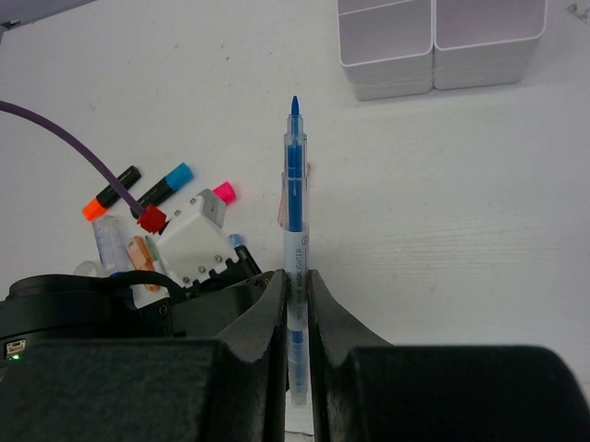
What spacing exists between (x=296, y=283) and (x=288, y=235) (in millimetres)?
19

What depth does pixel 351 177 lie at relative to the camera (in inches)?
16.78

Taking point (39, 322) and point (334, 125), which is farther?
point (334, 125)

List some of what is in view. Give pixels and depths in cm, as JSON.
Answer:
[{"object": "blue pen", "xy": [293, 175], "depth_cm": 12.4}, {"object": "organiser", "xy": [479, 75], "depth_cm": 38.2}, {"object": "divided box", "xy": [387, 78], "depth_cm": 39.7}]

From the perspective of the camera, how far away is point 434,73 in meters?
0.385

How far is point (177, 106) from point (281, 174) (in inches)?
8.69

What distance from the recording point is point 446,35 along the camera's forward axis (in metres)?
0.356

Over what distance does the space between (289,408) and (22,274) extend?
0.488 metres

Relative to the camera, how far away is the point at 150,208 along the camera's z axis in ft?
1.048

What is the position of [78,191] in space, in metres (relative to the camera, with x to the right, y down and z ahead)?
(-0.358, -0.056, 0.575)

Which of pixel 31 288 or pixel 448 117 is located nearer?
pixel 31 288

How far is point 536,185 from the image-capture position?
14.12 inches

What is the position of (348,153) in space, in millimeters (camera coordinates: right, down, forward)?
(55, -88, 435)

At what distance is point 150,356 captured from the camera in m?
0.034

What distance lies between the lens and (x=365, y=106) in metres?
0.443

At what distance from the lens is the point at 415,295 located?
1.221 feet

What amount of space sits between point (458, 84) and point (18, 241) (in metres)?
0.698

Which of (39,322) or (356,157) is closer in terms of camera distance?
(39,322)
